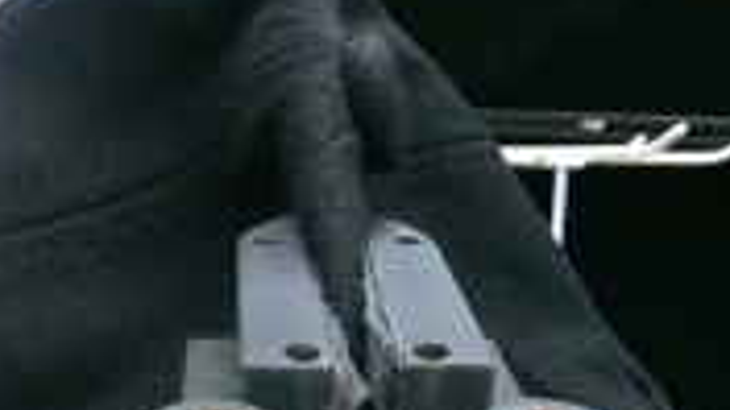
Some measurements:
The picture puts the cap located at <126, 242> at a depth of 5 inches.
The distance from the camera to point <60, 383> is 5 inches.
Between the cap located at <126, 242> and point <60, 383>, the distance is 1 inch.
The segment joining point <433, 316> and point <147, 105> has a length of 3 inches.
